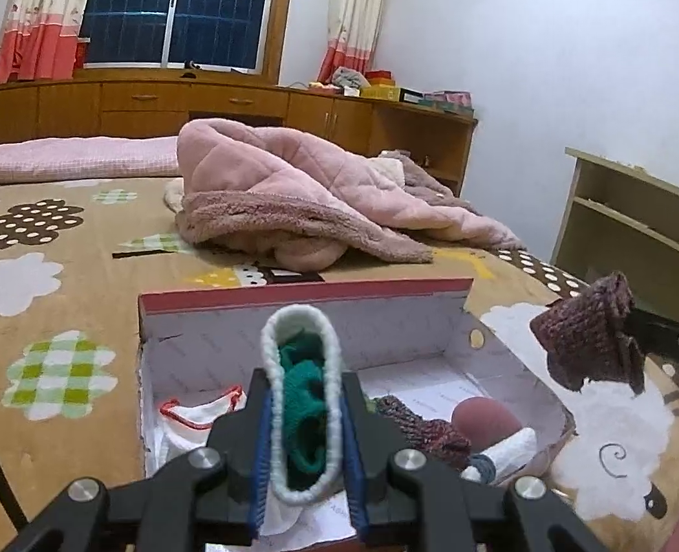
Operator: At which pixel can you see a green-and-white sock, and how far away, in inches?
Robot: (302, 409), 4 inches
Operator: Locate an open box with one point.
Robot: (381, 351)
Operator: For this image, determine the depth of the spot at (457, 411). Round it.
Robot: Estimated at 11 inches.
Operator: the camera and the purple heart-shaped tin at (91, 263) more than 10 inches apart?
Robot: This image doesn't seem to have a purple heart-shaped tin in it.
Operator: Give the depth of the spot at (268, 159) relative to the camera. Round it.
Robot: 22 inches or so.
